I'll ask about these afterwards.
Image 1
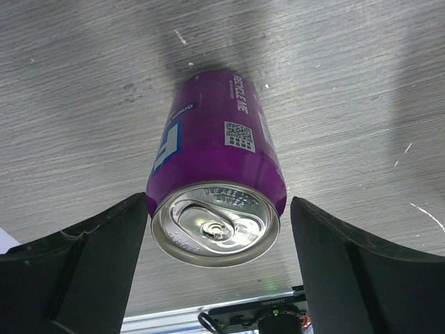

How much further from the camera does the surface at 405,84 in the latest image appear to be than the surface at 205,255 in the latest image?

About 6.7 centimeters

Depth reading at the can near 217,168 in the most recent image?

About 10.4 centimeters

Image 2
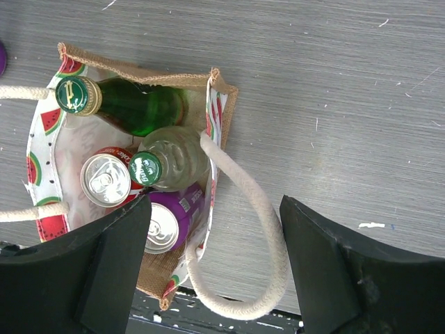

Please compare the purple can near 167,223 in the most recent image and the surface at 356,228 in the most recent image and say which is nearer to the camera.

The purple can near 167,223 in the most recent image

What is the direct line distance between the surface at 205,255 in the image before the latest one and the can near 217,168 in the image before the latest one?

About 4.8 centimeters

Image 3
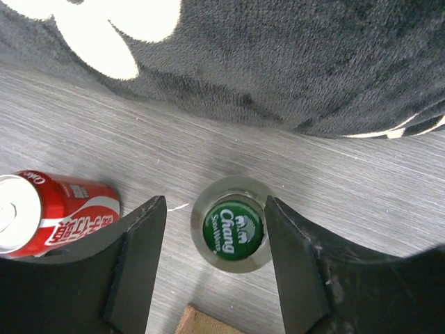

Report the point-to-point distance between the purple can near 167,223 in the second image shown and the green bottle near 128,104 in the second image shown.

About 11.6 centimeters

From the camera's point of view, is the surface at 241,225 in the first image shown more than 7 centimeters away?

Yes

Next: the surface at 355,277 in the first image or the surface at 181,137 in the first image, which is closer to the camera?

The surface at 355,277 in the first image

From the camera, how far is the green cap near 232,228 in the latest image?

About 11.8 centimeters

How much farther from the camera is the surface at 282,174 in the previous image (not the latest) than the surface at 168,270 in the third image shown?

7.6 centimeters

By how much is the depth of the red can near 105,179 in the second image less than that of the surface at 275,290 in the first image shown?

10.5 centimeters

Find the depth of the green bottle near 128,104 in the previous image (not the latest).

About 23.2 centimeters

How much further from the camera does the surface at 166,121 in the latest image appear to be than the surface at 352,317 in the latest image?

About 24.8 centimeters

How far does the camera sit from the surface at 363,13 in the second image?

About 31.9 centimeters

